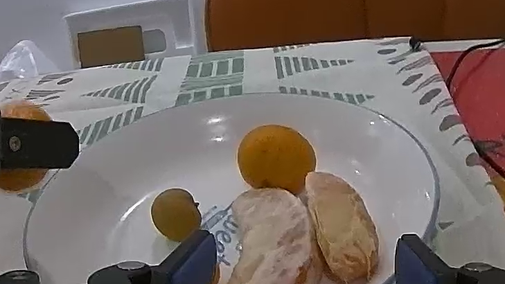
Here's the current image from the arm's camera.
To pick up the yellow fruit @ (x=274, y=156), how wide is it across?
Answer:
4.4 centimetres
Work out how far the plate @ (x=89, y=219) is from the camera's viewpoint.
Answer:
26.5 centimetres
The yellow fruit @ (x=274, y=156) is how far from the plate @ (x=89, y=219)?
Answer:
10.9 centimetres
